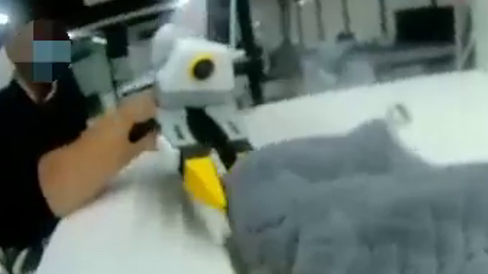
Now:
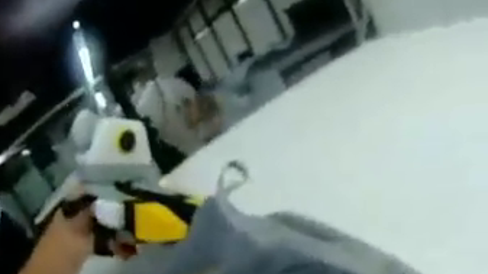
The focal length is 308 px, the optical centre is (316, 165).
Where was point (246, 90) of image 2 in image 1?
[335, 69]
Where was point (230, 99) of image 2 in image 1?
[317, 71]
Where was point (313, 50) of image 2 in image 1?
[410, 57]
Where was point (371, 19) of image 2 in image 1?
[473, 51]
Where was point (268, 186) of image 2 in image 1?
hidden
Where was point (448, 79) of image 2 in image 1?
out of view
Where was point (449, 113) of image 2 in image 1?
out of view
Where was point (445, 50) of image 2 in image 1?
out of view
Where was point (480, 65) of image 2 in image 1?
out of view
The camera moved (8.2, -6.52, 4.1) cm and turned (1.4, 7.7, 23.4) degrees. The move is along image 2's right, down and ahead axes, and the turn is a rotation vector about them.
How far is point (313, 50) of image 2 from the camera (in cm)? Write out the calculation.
Match in image 1: (410, 57)
Lens distortion: too large to triangulate
Estimated depth ≈ 223.9 cm
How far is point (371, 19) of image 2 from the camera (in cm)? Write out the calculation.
Match in image 1: (473, 51)
Lens distortion: too large to triangulate
Estimated depth ≈ 242.7 cm
